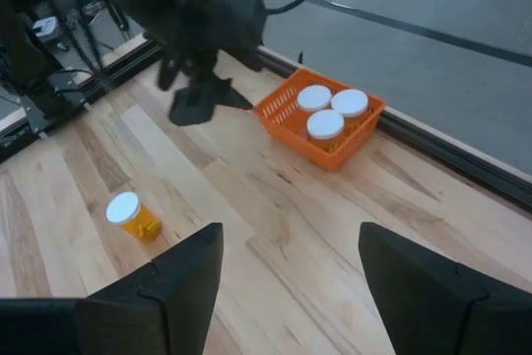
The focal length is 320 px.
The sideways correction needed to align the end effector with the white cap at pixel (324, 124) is 6.7 centimeters right.
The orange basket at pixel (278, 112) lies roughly 39.9 centimeters from the fingertips.
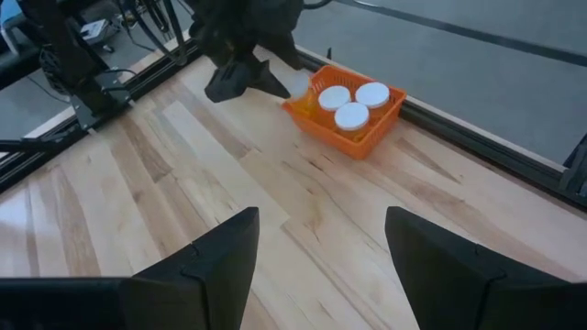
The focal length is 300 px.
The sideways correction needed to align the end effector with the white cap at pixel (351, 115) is 6.5 centimeters right.
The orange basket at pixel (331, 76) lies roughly 41.8 centimeters from the fingertips.
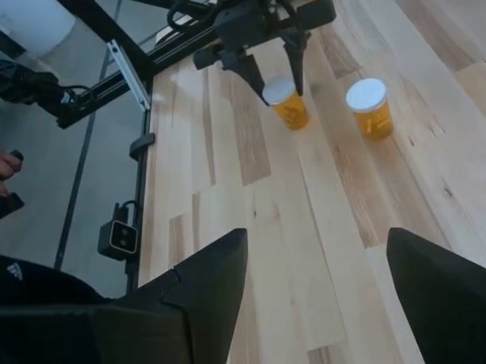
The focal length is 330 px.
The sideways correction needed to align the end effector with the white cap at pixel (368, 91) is 8.0 centimeters right.
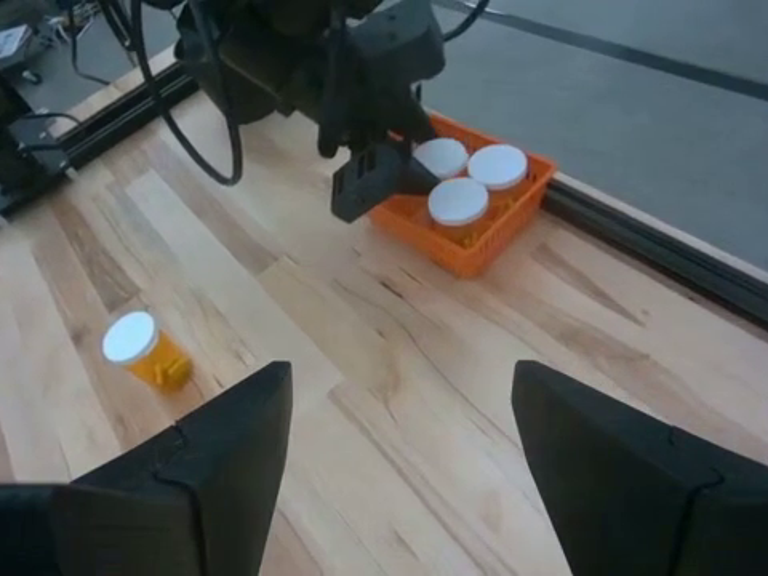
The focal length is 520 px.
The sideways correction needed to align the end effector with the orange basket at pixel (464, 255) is 7.1 centimeters right.
